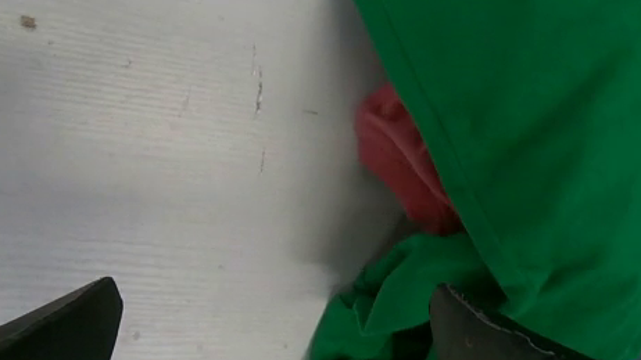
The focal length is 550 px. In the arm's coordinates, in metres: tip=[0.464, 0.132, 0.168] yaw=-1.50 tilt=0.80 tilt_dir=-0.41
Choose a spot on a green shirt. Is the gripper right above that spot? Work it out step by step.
Green shirt: pixel (532, 74)
Spot straight below the gripper: (161, 215)
Offset right in the image ≈ 0.136 m
Offset up in the image ≈ 0.068 m
Image right, in the arm's axes = (cos(yaw), sin(yaw)) = (cos(-1.50), sin(-1.50)) = (0.071, -0.997)
Image up, in the arm's axes = (-sin(yaw), cos(yaw)) = (0.997, 0.071)
Move = offset right × image right + offset up × image up = 0.136 × (0.071, -0.997) + 0.068 × (0.997, 0.071) = (0.077, -0.131) m
Goal = tip + move = (0.464, 0.132) + (0.077, -0.131) = (0.541, 0.001) m
Length of the move = √(0.077² + (-0.131)²) = 0.152 m
Lined up (within 0.02 m)? 0.152 ≥ 0.02, so no
